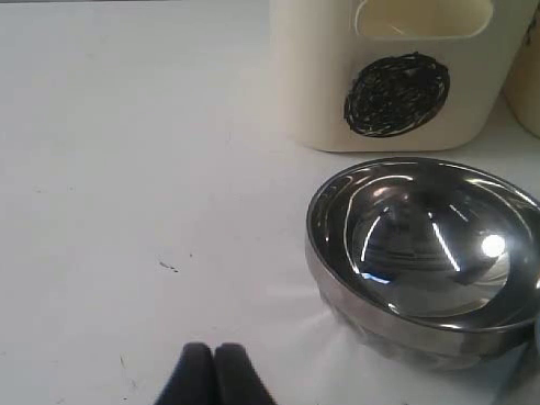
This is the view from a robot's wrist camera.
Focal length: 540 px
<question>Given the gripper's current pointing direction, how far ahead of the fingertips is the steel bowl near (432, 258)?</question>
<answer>14.1cm</answer>
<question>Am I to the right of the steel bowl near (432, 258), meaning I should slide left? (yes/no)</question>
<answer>no</answer>
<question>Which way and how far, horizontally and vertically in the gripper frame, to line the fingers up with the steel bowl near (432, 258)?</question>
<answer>right by 10.8cm / down by 2.9cm</answer>
